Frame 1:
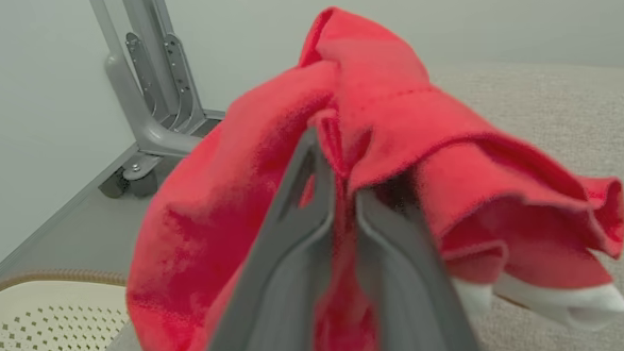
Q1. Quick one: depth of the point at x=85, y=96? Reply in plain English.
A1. The range from the camera to the point at x=85, y=96 is 33.1in.

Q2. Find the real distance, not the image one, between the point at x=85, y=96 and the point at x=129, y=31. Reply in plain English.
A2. Measured point to point, the point at x=85, y=96 and the point at x=129, y=31 are 6.6in apart.

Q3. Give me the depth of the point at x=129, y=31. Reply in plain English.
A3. The point at x=129, y=31 is at a depth of 36.8in.

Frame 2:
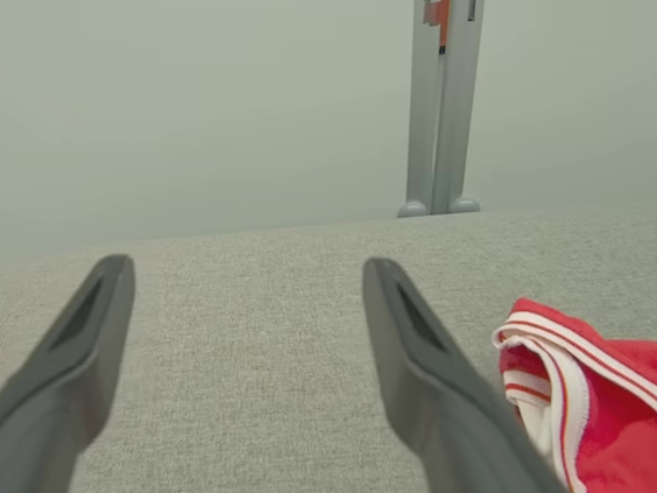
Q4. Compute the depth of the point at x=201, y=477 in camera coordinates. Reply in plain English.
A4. The camera depth at the point at x=201, y=477 is 9.6in.

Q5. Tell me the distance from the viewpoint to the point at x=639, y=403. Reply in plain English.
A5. The camera is separated from the point at x=639, y=403 by 9.4in.

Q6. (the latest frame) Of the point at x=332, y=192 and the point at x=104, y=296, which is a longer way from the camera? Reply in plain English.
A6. Ranking the point at x=332, y=192 and the point at x=104, y=296 by depth, the farther comes out as the point at x=332, y=192.

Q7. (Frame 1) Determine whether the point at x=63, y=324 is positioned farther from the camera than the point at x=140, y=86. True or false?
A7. False

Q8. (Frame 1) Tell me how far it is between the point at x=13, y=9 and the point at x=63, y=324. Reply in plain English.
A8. The straight-line distance between the point at x=13, y=9 and the point at x=63, y=324 is 16.8in.

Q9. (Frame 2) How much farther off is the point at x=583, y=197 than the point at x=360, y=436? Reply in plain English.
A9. The point at x=583, y=197 is more remote from the camera than the point at x=360, y=436 by 21.8in.

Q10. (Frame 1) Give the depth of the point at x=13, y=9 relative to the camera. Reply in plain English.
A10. The depth of the point at x=13, y=9 is 27.6in.

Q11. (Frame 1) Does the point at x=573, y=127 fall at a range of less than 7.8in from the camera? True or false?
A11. False

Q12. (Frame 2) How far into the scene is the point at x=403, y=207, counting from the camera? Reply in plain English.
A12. The z-distance from the camera to the point at x=403, y=207 is 31.2in.

